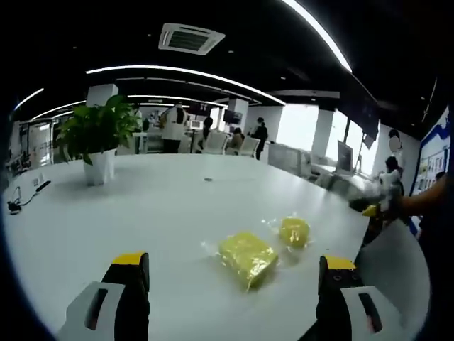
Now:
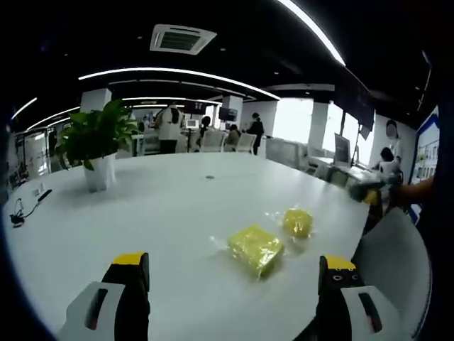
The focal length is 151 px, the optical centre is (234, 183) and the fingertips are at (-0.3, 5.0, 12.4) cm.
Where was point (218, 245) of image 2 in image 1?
[209, 251]
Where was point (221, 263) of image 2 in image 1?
[211, 271]
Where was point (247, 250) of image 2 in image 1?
[238, 258]
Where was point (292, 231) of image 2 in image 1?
[288, 240]
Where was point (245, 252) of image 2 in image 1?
[236, 261]
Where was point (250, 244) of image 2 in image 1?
[242, 252]
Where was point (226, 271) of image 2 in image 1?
[216, 279]
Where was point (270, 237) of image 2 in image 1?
[264, 246]
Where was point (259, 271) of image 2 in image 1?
[249, 282]
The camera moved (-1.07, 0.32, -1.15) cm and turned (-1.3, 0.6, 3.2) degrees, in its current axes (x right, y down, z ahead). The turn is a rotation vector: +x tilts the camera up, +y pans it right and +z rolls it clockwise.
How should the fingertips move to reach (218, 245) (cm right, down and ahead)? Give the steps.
Match in image 1: (209, 251)
Lens distortion: small
Corrected for the turn = (209, 251) rotated by (1.3, -0.6, -3.2) degrees = (211, 248)
Parallax in x = 211 - 218 = -7 px, too small to triangulate
Depth: about 28.7 cm
Right of the camera: about -3.1 cm
Down from the camera: about 12.5 cm
Offset = (right, down, depth) - fingertips = (-3.1, 12.5, 28.7) - (-0.3, 5.0, 12.4) = (-2.8, 7.5, 16.3) cm
Would the fingertips close on that exact spot? no
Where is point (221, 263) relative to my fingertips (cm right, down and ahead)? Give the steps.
Match in image 1: (211, 271)
Lens distortion: too large to triangulate
Depth: about 24.2 cm
Right of the camera: about -2.3 cm
Down from the camera: about 14.3 cm
Offset = (right, down, depth) - fingertips = (-2.3, 14.3, 24.2) - (-0.3, 5.0, 12.4) = (-2.0, 9.3, 11.8) cm
Would the fingertips close on that exact spot? no
